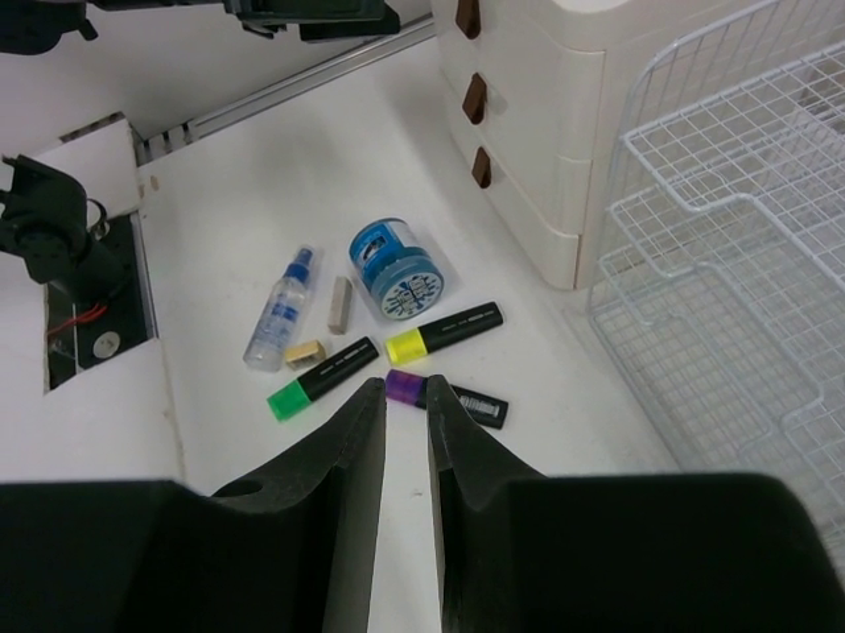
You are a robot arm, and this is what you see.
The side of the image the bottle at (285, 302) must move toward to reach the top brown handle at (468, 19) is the right.
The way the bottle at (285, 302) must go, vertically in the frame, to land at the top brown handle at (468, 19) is up.
